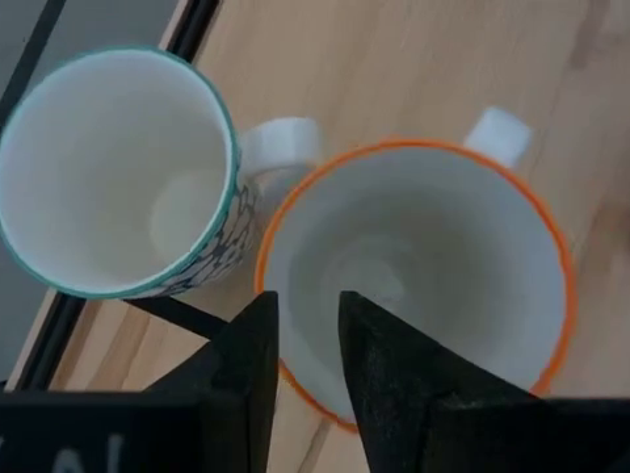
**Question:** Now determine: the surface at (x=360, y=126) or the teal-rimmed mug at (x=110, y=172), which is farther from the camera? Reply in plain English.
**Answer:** Between the surface at (x=360, y=126) and the teal-rimmed mug at (x=110, y=172), the greater distance from the camera belongs to the surface at (x=360, y=126).

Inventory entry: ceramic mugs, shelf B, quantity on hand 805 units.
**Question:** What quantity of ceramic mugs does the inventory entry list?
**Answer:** The entry lists 805 units.

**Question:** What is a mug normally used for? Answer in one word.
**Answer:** Drinking

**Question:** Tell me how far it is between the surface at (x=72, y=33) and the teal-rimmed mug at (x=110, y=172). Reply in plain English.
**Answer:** The surface at (x=72, y=33) and the teal-rimmed mug at (x=110, y=172) are 1542 mm apart.

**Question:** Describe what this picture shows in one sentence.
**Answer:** Two empty mugs, one with a teal rim and one with an orange rim, sit on a light wooden surface in front of a black gripper.

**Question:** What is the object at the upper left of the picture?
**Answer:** It is a white mug with a teal rim and a dark pattern on its outside.

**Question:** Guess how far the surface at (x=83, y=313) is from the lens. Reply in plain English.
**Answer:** The range from the camera to the surface at (x=83, y=313) is 378 mm.

